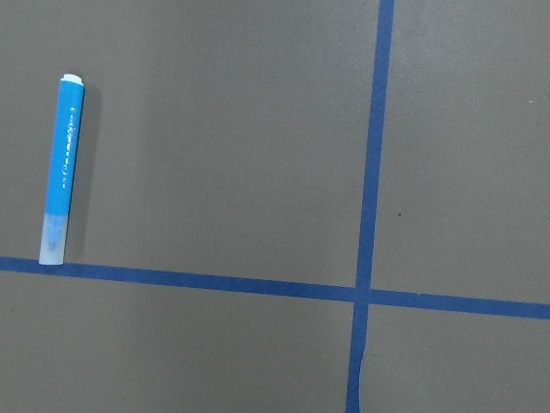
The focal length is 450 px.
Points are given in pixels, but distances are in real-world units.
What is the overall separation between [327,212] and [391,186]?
0.155 ft

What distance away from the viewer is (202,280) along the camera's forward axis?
31.5cm

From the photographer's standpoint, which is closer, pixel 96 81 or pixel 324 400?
pixel 324 400

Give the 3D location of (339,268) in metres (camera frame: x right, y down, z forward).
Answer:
(0.044, 0.042, 0.306)

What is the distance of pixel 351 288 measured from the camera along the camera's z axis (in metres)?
0.304

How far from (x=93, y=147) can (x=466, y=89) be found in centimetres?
26.4

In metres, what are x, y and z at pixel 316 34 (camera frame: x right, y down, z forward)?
(0.029, -0.120, 0.312)

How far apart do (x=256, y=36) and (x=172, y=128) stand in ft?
0.287

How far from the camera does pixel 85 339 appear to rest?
1.053 ft

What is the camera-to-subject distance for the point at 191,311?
31.4 centimetres

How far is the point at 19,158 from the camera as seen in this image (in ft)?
1.082

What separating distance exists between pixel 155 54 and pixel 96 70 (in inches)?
1.76

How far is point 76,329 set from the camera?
1.056 feet

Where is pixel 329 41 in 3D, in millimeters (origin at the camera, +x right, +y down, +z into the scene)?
(38, -115, 311)

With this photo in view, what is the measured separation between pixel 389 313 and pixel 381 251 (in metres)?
0.042

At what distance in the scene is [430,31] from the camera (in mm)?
304

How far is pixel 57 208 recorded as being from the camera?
0.316 metres

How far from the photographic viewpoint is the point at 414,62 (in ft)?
1.000

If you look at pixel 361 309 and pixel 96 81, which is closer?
pixel 361 309

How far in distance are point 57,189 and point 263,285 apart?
158 mm

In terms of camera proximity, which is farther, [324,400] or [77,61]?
[77,61]
